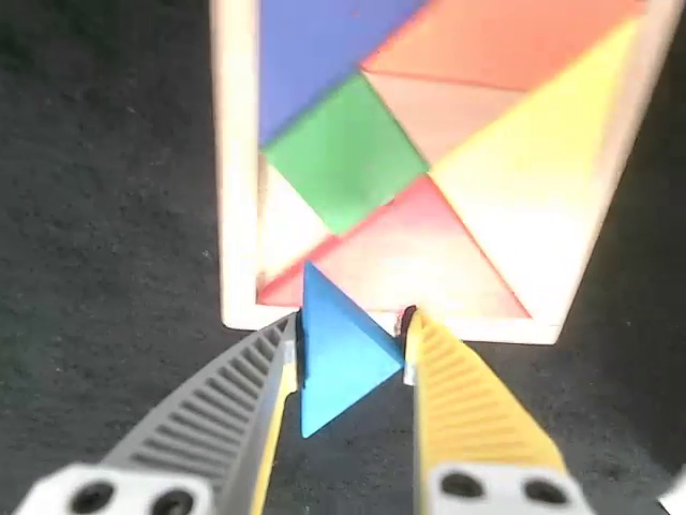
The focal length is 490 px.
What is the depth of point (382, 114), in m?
0.141
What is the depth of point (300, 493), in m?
0.221
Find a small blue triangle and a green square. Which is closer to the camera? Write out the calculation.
Small blue triangle: pixel (338, 364), depth ≈ 12.4 cm
Green square: pixel (345, 149), depth ≈ 14.5 cm
Compare the depths: 12.4 < 14.5
Closer to the camera: small blue triangle
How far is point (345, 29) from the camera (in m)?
0.129
